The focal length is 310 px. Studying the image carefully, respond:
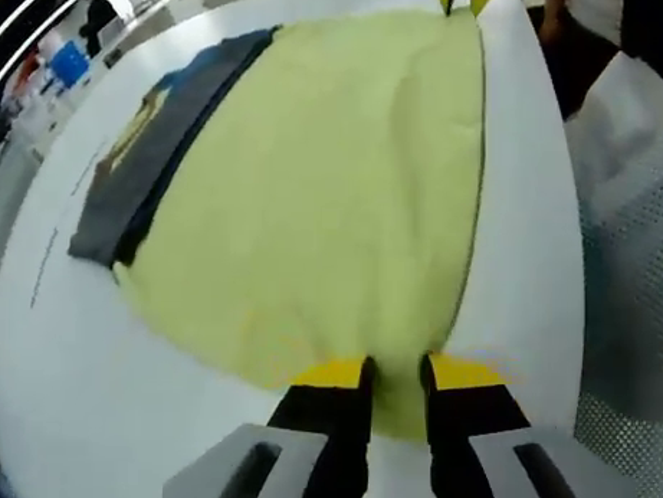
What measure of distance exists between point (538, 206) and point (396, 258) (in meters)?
0.083

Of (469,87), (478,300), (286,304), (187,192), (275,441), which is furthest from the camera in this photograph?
(187,192)

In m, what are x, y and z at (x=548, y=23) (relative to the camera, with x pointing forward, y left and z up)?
(0.580, -0.648, 0.722)

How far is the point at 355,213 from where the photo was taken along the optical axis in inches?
6.35

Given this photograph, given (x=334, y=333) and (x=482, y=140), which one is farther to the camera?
(x=482, y=140)

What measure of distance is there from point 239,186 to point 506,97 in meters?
0.199

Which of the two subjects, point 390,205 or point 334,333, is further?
point 390,205

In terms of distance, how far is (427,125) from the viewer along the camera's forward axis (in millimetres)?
175

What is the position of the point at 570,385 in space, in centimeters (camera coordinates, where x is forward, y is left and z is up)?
(9.4, -10.0, -6.4)

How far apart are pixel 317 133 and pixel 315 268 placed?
0.326 ft

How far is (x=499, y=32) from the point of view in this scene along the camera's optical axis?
0.211 m

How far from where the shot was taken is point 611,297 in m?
0.105

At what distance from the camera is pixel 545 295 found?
0.115 meters

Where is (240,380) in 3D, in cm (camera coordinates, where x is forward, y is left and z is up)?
(14.2, 4.9, -6.7)

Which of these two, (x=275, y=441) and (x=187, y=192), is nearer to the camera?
(x=275, y=441)

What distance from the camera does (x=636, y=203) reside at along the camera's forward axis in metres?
0.095

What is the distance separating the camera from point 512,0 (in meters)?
0.241

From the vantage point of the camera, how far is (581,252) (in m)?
0.116

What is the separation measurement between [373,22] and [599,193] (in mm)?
283

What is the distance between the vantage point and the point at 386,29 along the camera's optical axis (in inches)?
9.84

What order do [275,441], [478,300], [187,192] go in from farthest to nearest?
[187,192] → [478,300] → [275,441]

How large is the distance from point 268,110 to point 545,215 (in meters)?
0.217

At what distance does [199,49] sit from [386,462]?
1.848ft
